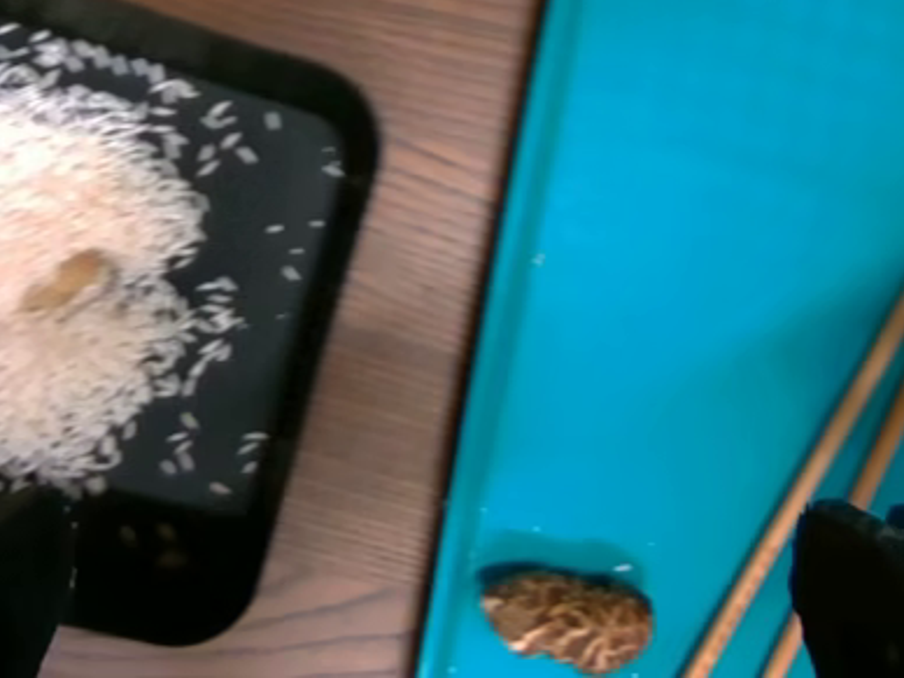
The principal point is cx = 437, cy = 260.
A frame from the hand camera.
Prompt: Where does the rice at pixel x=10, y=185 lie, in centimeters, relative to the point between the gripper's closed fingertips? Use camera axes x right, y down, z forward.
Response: [-13.9, -5.9, 15.3]

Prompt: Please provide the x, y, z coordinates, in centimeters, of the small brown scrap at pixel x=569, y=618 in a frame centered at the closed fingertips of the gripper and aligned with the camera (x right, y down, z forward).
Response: [4.8, 9.0, 16.7]

